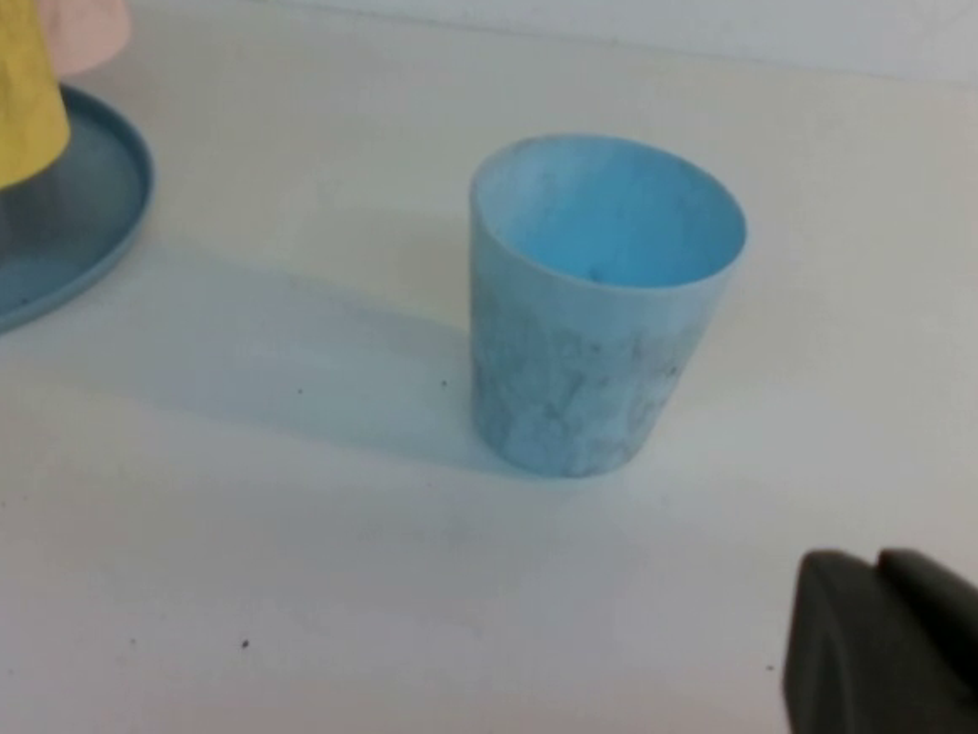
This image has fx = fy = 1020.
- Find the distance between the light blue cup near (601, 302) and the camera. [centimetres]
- 25.9 cm
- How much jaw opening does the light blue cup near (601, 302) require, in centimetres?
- 6.8 cm
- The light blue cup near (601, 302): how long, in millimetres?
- 104 mm
